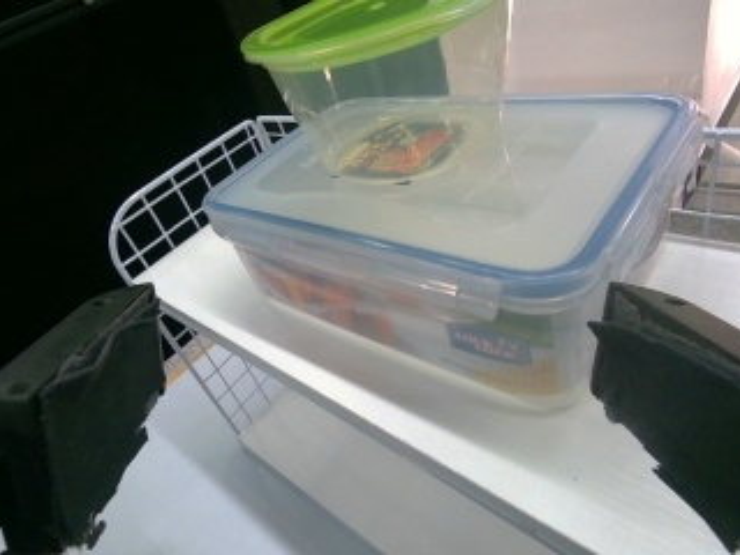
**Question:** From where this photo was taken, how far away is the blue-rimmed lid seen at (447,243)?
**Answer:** 16.8 cm.

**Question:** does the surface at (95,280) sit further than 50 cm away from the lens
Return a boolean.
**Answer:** True

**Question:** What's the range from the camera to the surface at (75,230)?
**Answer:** 107.9 cm.

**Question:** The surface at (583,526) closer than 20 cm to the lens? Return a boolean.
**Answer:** True

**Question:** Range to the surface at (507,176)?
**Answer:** 19.0 cm.

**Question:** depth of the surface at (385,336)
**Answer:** 21.8 cm.

